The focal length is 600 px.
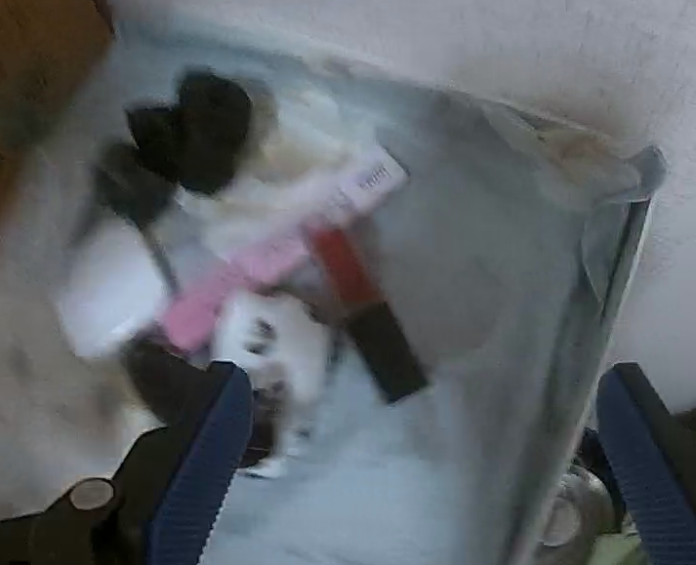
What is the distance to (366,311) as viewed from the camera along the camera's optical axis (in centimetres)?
25.4

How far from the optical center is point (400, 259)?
0.909 ft

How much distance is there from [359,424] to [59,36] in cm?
25.8

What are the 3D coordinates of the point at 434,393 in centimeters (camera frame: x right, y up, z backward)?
(3.7, -4.8, -25.5)

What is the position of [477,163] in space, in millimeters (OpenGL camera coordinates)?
(64, 59, -288)

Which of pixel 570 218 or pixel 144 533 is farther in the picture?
pixel 570 218

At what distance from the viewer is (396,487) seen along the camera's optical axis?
244 millimetres

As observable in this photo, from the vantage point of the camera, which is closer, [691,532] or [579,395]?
[691,532]

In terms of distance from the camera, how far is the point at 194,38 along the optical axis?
0.289 m

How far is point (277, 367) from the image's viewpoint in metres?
0.240

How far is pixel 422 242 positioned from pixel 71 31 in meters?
0.227

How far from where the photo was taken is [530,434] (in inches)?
9.42

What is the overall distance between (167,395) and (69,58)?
0.199 m

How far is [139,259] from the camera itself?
0.276 m

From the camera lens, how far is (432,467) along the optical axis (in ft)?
0.801

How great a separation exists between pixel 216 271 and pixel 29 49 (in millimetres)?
164

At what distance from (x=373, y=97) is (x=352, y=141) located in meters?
0.025

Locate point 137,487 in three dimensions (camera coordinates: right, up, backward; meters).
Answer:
(-0.031, -0.030, -0.080)

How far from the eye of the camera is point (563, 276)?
259 millimetres

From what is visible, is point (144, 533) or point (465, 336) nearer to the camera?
point (144, 533)

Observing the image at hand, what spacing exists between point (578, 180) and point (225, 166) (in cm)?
16.5
